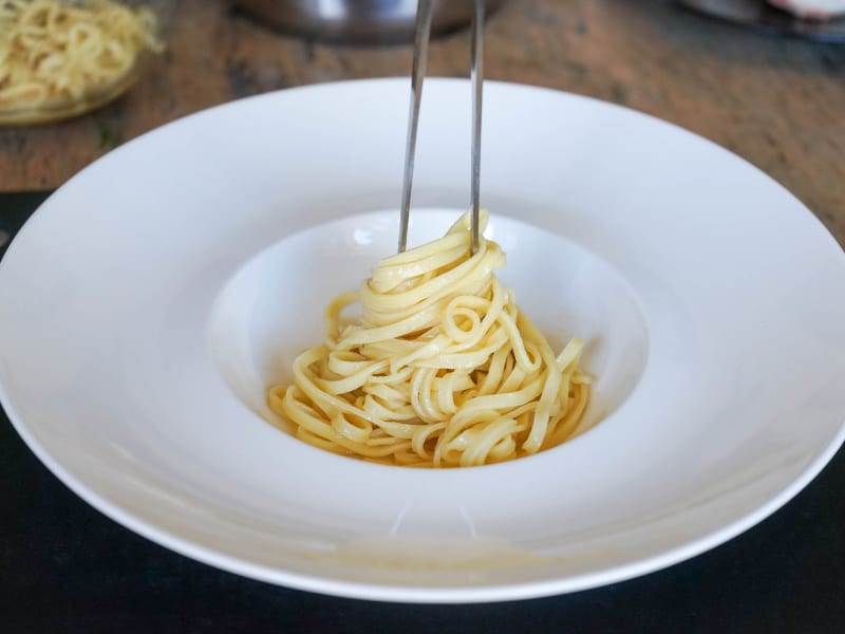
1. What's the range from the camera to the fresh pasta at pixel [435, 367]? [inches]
Looks like 19.1 in.
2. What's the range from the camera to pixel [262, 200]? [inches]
Looks like 21.2 in.
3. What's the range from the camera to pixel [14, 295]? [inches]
Looks like 18.0 in.
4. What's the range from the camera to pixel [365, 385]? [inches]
Looks like 19.4 in.
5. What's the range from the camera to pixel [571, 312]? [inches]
Looks like 20.8 in.
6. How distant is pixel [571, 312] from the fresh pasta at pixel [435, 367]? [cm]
About 6.8 cm.
